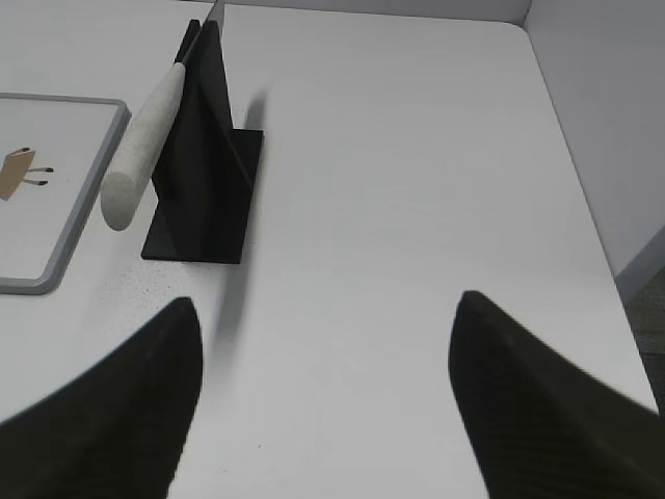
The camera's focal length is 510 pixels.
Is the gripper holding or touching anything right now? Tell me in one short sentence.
No, its two fingers are apart with nothing between them.

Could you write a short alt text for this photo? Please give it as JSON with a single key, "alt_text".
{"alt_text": "A white tabletop with a black stand beside a pale rounded cylinder, a white board with a grey edge at the left, and two blurry dark gripper fingers in the foreground."}

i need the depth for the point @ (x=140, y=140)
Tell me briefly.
About 11.1in from the camera.

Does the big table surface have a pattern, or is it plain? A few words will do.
Plain white, no obvious pattern

